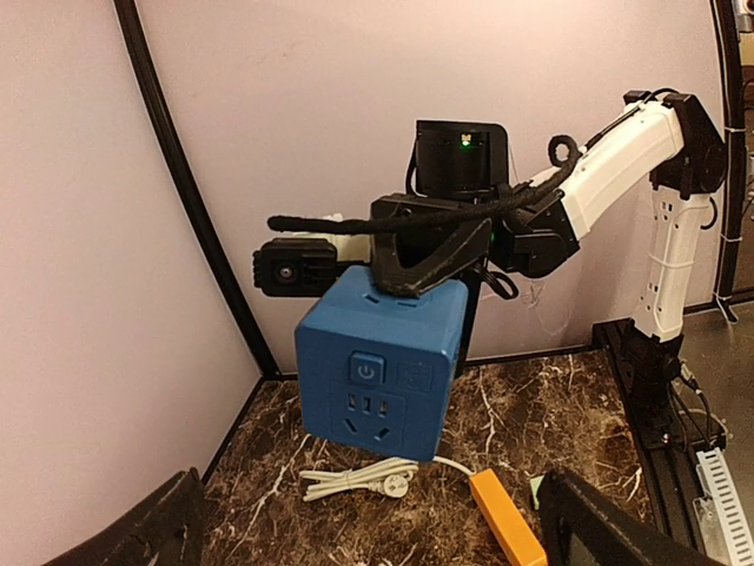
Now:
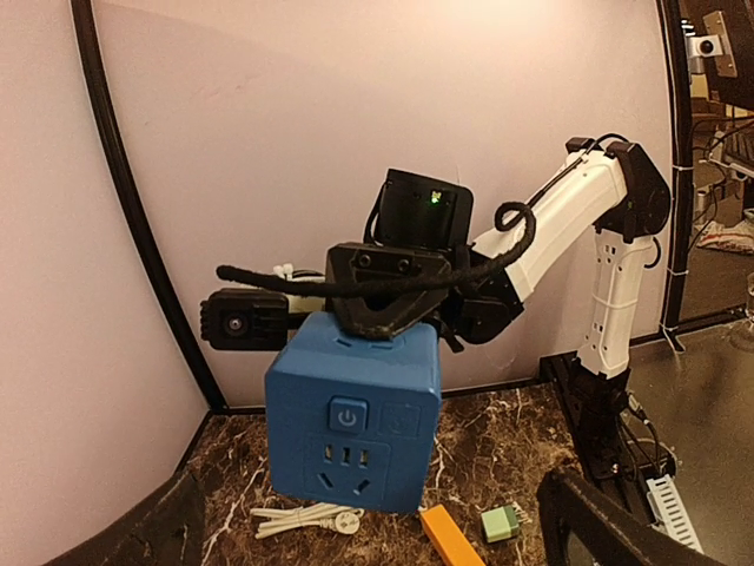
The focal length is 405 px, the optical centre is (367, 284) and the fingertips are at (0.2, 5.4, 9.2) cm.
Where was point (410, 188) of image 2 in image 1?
[440, 135]
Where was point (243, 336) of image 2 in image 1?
[293, 283]
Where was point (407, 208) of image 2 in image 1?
[441, 156]
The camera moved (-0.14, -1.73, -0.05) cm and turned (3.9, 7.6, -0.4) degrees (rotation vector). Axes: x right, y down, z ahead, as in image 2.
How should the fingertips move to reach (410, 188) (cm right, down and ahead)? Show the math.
Match in image 1: (440, 135)
Lens distortion: too large to triangulate
Estimated depth ~ 29.0 cm
Right of the camera ~ 3.2 cm
Down from the camera ~ -7.0 cm
Offset = (right, down, depth) - fingertips = (3.2, -7.0, 29.0) - (0.2, 5.4, 9.2) = (3.0, -12.4, 19.8) cm
Would closing now pinch that exact spot? no
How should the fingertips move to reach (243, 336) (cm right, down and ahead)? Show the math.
Match in image 1: (293, 283)
Lens distortion: too large to triangulate
Estimated depth ~ 23.9 cm
Right of the camera ~ -7.6 cm
Down from the camera ~ 3.2 cm
Offset = (right, down, depth) - fingertips = (-7.6, 3.2, 23.9) - (0.2, 5.4, 9.2) = (-7.8, -2.2, 14.7) cm
Would closing now pinch that exact spot? no
